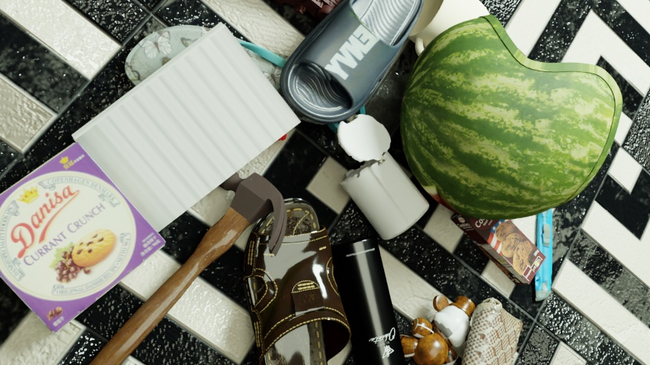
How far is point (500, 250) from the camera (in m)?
0.914
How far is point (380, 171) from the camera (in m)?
0.792
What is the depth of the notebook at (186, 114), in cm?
74.4
